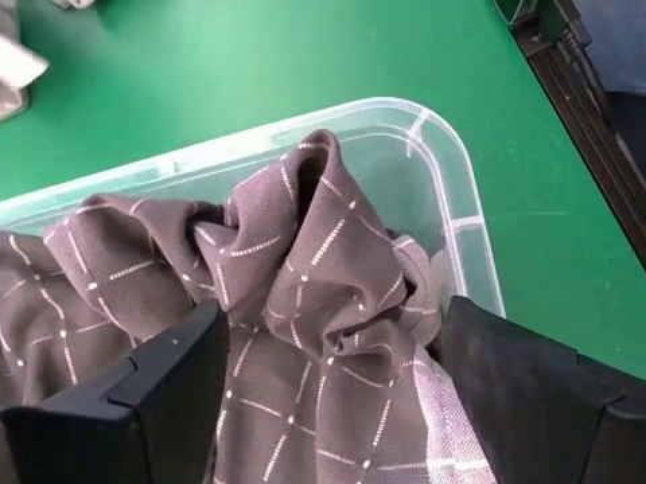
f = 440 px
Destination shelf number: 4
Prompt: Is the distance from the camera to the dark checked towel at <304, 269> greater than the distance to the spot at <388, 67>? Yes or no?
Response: No.

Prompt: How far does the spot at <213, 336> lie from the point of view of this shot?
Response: Roughly 85 mm.

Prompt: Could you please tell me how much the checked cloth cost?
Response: I'm sorry, but the price of the cloth can't be told from the photo.

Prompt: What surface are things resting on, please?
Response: A flat green surface, like a tabletop.

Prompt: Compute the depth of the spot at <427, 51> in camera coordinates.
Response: Roughly 310 mm.

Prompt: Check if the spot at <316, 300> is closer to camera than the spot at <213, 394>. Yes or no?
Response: No.

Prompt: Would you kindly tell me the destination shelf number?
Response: The destination shelf number is 4.

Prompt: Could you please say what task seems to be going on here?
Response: The gripper seems to be picking up a checked cloth from a clear plastic container, or placing it there.

